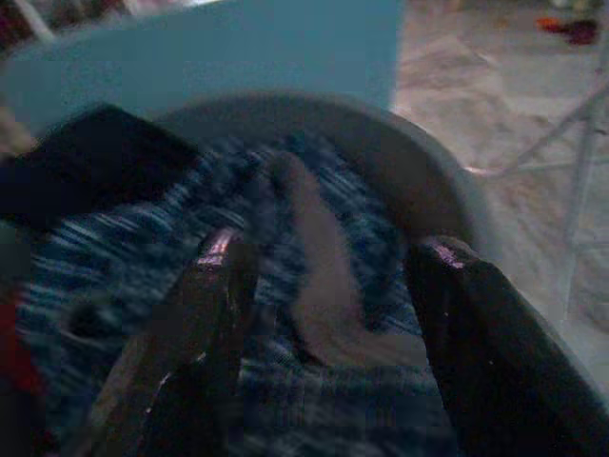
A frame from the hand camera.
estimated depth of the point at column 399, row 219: 287 millimeters
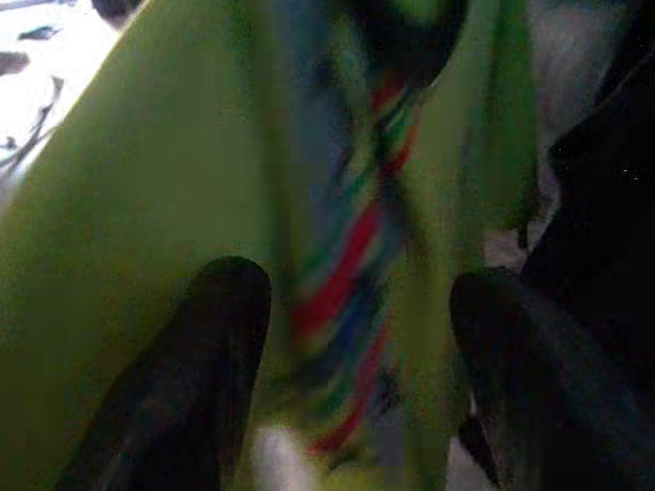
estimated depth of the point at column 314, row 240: 118 millimeters
